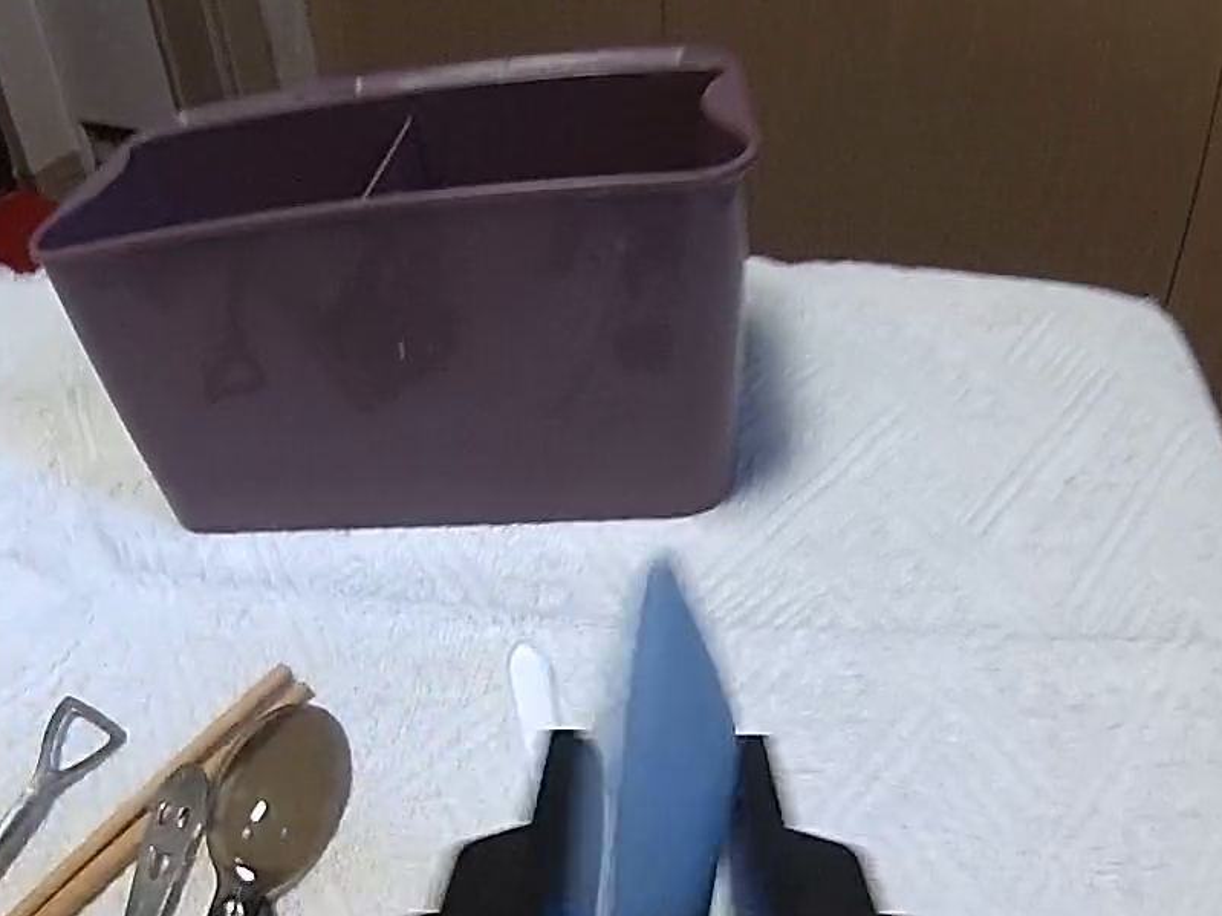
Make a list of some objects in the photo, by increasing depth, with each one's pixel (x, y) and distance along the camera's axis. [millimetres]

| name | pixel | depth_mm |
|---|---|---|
| purple plastic utensil holder | [493, 291] | 212 |
| white plastic utensil | [533, 682] | 230 |

